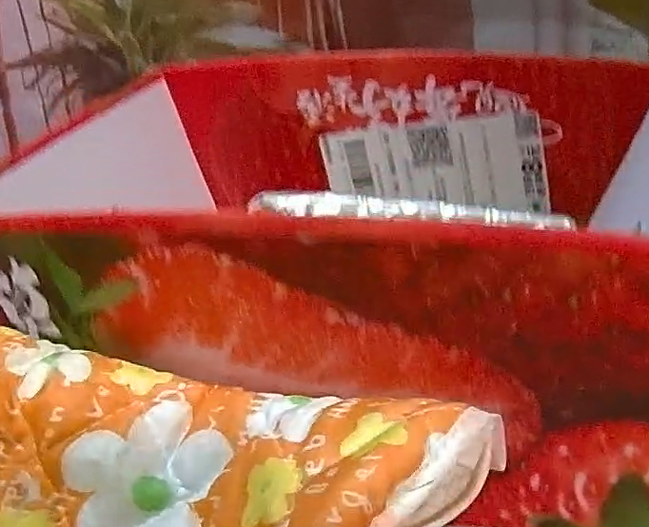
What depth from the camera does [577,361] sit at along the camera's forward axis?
7.27 inches

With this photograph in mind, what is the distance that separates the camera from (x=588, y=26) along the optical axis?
505 millimetres

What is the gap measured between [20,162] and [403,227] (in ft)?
0.705

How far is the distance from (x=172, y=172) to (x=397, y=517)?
0.340m

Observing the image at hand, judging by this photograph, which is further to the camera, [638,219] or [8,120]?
[8,120]

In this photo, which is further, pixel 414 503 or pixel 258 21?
pixel 258 21

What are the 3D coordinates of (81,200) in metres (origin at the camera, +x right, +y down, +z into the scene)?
(-0.124, -0.036, 0.354)

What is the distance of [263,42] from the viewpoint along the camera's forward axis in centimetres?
61.1

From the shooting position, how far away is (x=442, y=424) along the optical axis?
140 mm

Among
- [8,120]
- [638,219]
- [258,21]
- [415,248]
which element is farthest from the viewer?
[8,120]

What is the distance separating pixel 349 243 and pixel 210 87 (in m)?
0.270

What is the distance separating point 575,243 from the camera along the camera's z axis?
0.558 ft

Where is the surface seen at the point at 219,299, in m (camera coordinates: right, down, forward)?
(-0.032, 0.011, 0.215)

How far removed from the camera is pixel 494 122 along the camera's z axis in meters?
0.381

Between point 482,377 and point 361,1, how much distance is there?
44.4 centimetres

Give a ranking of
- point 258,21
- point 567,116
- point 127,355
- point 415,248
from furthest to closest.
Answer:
point 258,21
point 567,116
point 127,355
point 415,248

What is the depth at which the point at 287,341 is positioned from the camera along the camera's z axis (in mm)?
215

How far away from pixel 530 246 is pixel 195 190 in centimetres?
30.7

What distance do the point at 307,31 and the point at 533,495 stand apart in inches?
18.73

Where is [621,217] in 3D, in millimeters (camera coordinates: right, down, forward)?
(141, -26, 321)

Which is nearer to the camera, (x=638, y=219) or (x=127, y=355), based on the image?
(x=127, y=355)

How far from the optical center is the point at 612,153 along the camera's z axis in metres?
0.365

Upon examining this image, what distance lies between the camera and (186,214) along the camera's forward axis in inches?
8.24
